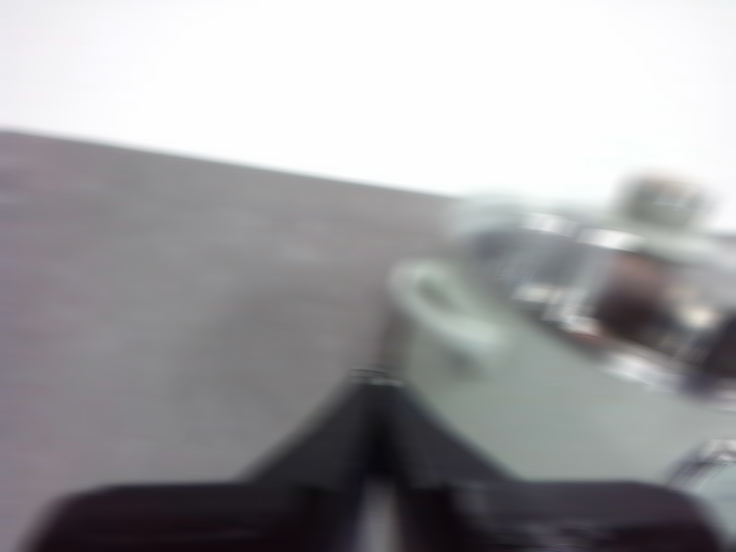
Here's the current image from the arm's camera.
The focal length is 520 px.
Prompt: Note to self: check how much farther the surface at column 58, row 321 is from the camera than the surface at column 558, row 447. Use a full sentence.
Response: Depth-wise, the surface at column 58, row 321 exceeds the surface at column 558, row 447 by 13 cm.

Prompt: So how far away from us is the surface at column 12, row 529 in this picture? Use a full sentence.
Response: The surface at column 12, row 529 appears at a camera distance of 24 cm.

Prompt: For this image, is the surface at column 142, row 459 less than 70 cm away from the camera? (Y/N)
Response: Y

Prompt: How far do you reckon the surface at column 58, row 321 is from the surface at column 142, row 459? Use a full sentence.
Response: Going straight from the surface at column 58, row 321 to the surface at column 142, row 459 covers 15 cm.

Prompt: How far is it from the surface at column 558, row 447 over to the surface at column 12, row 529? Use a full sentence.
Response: The surface at column 558, row 447 and the surface at column 12, row 529 sit about 26 cm from each other.

